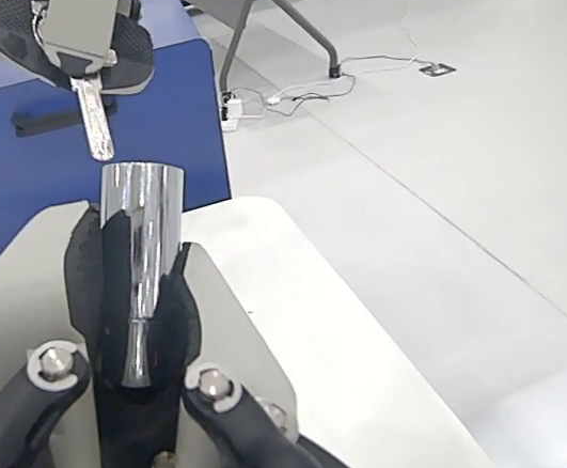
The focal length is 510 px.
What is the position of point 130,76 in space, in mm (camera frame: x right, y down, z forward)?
(-56, -59, 186)

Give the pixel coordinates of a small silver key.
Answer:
(94, 119)

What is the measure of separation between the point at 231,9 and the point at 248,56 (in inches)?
23.95

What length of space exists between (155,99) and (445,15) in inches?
122.83

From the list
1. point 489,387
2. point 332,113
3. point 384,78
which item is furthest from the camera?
point 384,78

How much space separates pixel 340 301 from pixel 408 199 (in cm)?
135.0

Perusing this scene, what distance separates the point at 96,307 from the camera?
10.6 centimetres

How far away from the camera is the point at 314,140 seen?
2254 millimetres

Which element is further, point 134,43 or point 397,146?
point 397,146

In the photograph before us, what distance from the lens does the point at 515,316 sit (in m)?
1.406

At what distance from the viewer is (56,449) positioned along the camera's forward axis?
0.077m

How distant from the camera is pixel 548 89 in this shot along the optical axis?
243.2 cm

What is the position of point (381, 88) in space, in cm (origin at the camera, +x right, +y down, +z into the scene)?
(44.4, -68.0, 261.5)

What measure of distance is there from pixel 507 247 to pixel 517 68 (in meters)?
1.328

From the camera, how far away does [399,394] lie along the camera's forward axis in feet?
1.516

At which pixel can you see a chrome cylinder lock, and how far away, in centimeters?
(139,218), 11.4 centimeters

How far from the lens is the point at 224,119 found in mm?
2495

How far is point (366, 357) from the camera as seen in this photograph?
49.8 cm

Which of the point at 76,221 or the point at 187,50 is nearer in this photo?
the point at 76,221
